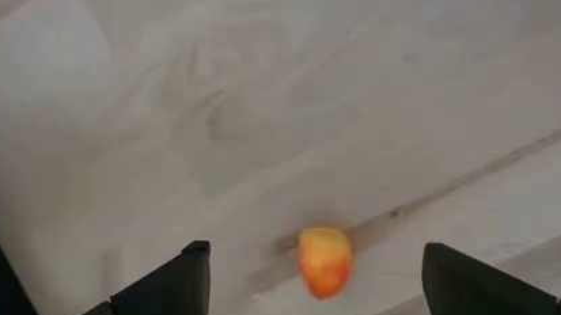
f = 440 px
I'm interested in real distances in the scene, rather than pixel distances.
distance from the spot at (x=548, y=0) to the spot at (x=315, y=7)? 10.8 cm
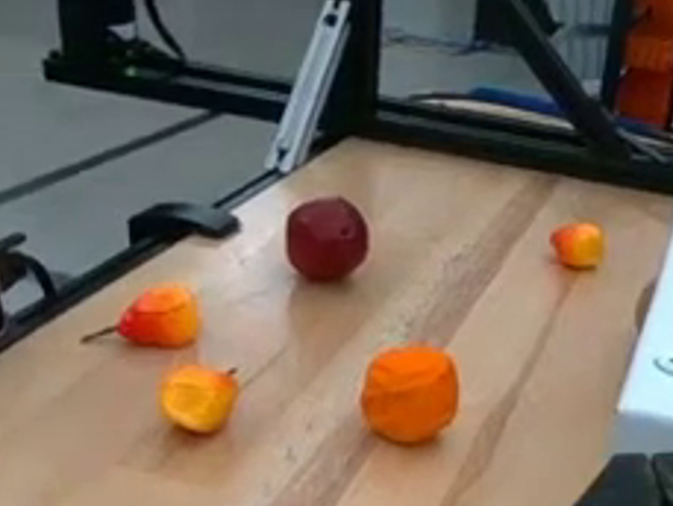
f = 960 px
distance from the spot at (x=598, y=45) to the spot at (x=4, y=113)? 206.4 cm
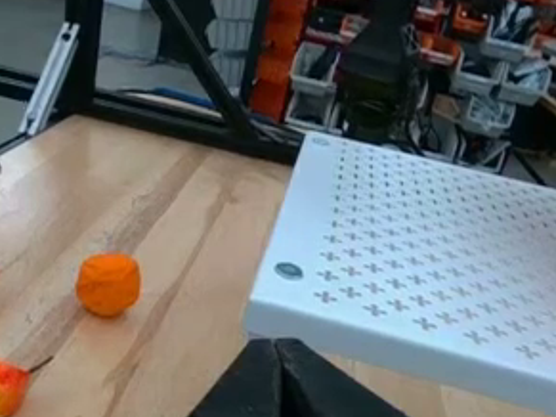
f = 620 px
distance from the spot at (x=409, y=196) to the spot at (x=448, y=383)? 14.0 cm
